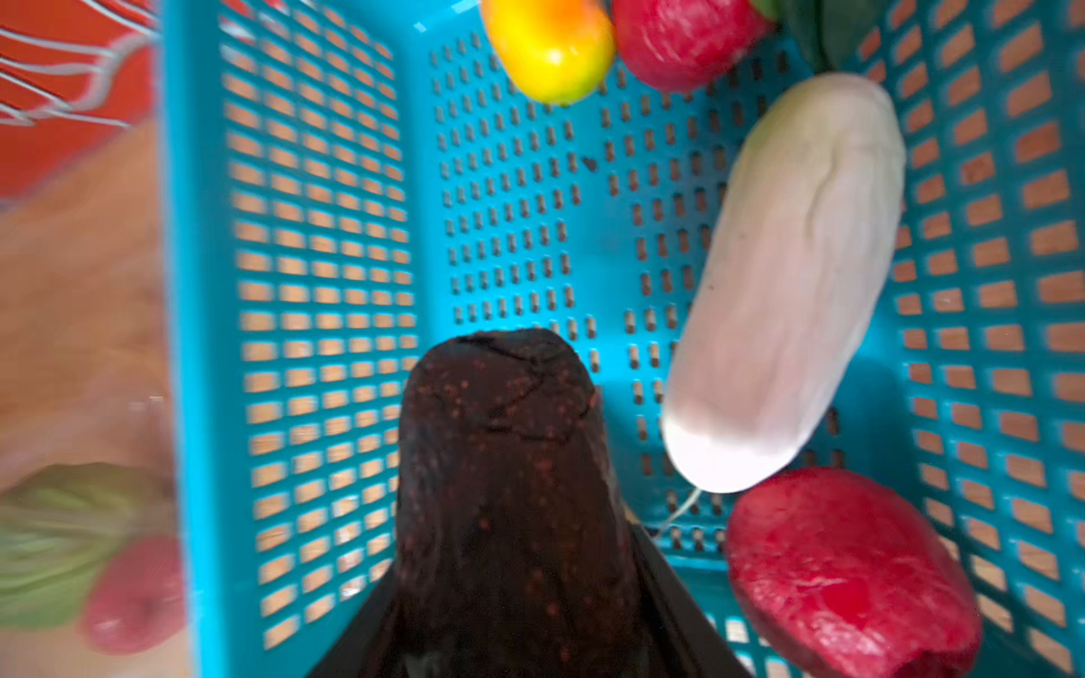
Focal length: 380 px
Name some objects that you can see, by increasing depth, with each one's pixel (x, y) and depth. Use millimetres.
1. red radish: [835, 570], 105 mm
2. white radish: [791, 283], 111 mm
3. red radish: [668, 45], 131 mm
4. yellow orange fruit: [555, 52], 151 mm
5. blue plastic basket: [357, 187], 185 mm
6. red radish: [136, 605], 230 mm

